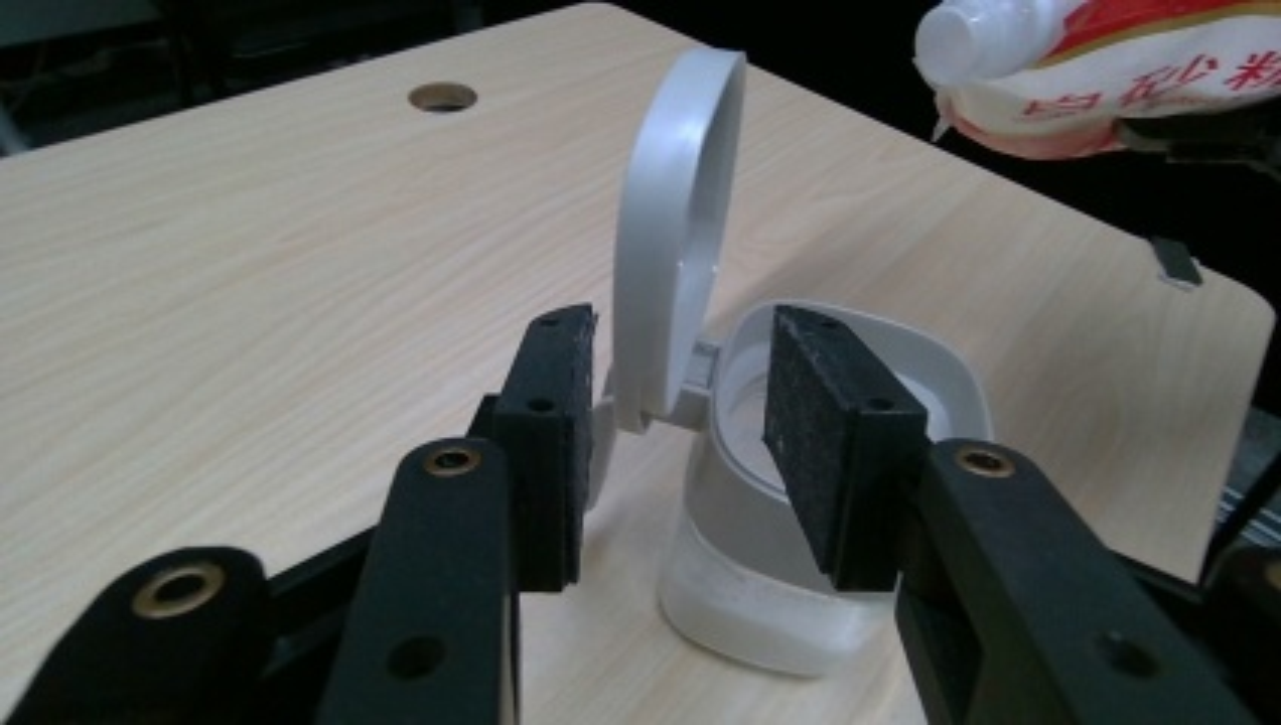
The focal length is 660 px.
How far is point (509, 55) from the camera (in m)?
0.54
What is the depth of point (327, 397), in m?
0.29
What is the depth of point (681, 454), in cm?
28.5
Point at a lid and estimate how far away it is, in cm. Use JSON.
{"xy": [678, 182], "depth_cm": 11.2}
